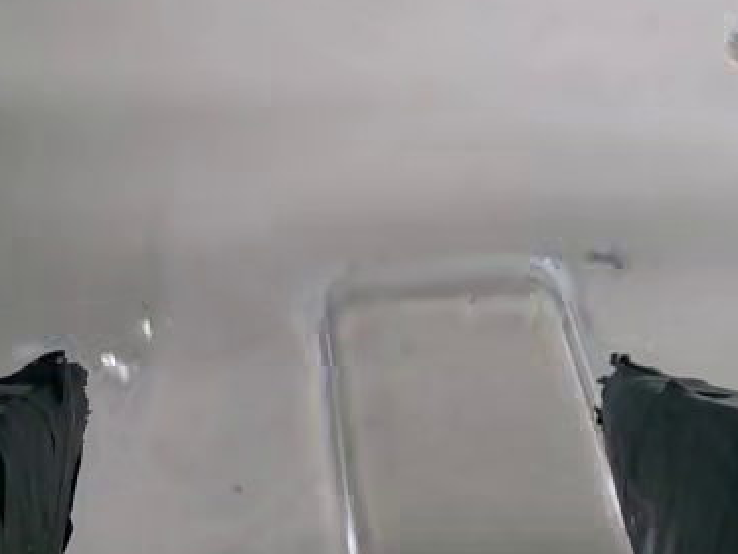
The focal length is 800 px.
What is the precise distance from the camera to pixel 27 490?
75 mm

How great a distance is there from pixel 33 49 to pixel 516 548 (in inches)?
7.10

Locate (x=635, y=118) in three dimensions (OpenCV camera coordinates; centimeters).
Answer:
(7.0, -4.2, 22.7)

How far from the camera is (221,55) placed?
0.22 meters

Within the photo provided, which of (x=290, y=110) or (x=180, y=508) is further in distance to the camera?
(x=290, y=110)

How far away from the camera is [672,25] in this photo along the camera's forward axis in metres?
0.25

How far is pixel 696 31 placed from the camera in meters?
0.25

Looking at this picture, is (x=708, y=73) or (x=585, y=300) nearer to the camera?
(x=585, y=300)

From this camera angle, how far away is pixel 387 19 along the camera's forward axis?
9.30 inches

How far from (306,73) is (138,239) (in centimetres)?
6.8

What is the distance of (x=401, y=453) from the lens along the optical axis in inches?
6.52

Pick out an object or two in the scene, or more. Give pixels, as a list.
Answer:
- clear plastic phone case (494, 514)

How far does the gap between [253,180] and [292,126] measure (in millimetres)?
20

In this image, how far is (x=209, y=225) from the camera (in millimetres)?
192

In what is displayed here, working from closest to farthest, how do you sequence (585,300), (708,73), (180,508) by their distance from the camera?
(180,508) → (585,300) → (708,73)

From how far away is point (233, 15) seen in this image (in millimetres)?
231

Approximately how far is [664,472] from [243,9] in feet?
0.62

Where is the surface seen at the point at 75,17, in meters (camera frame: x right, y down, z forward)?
(-0.084, -0.075, 0.226)
